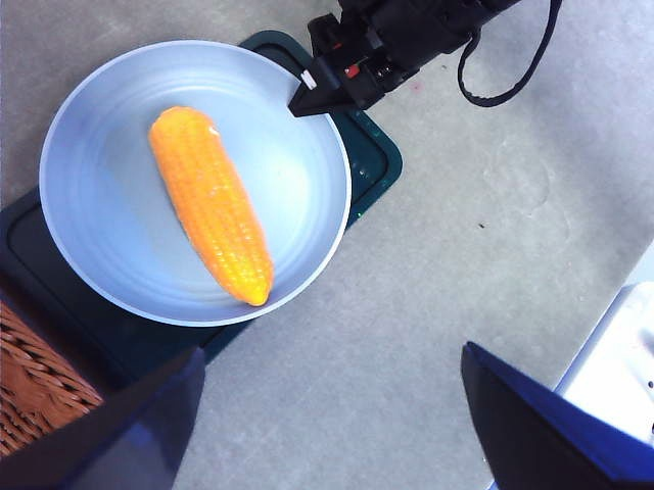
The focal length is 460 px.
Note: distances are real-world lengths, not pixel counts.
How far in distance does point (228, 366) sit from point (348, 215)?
14.2 centimetres

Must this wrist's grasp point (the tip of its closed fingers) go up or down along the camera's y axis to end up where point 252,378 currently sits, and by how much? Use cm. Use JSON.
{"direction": "down", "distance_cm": 6.2}

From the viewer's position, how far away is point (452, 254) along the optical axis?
1.242ft

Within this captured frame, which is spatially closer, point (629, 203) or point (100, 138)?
point (100, 138)

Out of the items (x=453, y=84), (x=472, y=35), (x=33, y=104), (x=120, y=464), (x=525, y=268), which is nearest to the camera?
(x=120, y=464)

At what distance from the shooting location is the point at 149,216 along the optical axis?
32.3 centimetres

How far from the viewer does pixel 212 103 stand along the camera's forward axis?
0.352 metres

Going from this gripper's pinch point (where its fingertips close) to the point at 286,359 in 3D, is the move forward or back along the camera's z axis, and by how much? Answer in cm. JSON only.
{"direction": "forward", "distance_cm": 20.3}

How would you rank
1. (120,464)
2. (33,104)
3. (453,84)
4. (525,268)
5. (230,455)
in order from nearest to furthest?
1. (120,464)
2. (230,455)
3. (33,104)
4. (525,268)
5. (453,84)

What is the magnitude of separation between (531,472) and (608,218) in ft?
1.322

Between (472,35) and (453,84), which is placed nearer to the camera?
(472,35)

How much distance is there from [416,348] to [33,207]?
0.929 feet

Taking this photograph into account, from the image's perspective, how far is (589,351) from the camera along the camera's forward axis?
0.386 metres

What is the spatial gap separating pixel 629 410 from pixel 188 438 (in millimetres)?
395

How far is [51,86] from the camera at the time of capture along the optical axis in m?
0.336

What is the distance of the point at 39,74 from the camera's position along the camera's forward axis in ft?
1.104

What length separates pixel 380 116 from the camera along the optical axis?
39.5 centimetres

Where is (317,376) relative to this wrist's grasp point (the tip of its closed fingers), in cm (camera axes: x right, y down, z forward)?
(-1.3, 6.3, 20.6)

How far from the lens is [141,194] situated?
325 mm

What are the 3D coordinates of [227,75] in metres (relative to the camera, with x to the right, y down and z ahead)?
(-0.080, -0.127, 0.347)

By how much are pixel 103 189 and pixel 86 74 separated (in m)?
0.096

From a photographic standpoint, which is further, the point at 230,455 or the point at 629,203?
the point at 629,203

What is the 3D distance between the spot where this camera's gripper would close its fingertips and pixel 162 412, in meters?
0.045

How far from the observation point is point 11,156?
318 millimetres

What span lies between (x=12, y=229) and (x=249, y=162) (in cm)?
16.1

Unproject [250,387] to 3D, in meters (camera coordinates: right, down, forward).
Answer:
(-0.057, 0.097, 0.317)

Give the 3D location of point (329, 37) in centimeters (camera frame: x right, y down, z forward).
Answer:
(-0.3, -12.8, 28.5)
